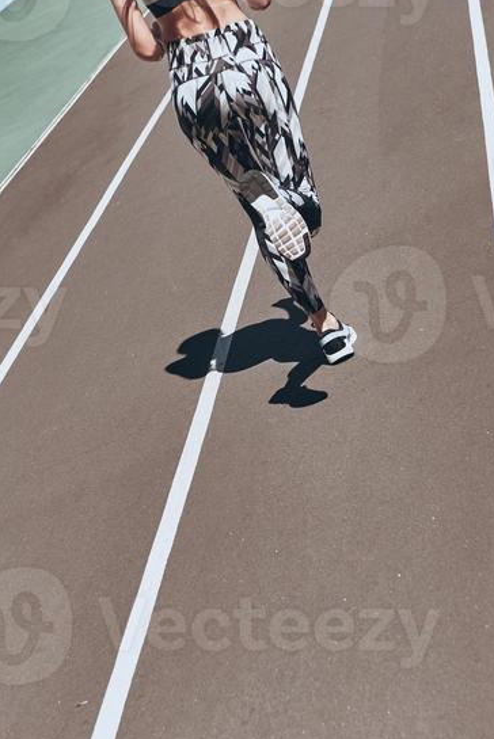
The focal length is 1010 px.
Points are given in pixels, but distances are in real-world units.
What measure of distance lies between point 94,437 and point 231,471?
124 centimetres

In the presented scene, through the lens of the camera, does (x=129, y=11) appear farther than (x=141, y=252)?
No

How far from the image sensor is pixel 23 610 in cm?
528

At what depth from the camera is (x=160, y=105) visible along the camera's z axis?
37.8 feet

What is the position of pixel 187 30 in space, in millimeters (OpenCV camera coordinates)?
(-278, -1595, 4674)

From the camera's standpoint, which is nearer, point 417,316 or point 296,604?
point 296,604

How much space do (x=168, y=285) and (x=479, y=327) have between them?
2.77 m

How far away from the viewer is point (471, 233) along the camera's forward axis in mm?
6499

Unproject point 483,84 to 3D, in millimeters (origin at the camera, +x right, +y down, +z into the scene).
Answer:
(1970, -2371, 8243)

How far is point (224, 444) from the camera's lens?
18.7ft

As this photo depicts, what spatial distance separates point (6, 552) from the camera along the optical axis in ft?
18.9

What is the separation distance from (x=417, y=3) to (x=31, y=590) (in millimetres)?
7886

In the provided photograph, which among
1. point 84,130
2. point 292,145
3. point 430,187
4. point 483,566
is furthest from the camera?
point 84,130

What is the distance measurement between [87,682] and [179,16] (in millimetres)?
3094

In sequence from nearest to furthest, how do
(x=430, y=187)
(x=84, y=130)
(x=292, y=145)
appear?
(x=292, y=145)
(x=430, y=187)
(x=84, y=130)

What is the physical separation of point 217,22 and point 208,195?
4.19m

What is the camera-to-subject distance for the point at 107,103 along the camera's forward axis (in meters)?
12.3

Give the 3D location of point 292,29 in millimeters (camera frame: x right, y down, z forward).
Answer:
(534, -4005, 11665)

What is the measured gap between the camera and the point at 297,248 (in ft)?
16.0

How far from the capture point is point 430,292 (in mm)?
6130

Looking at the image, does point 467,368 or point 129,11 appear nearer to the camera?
point 129,11

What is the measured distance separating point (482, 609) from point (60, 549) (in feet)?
8.01

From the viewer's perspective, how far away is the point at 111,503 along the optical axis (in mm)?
5675
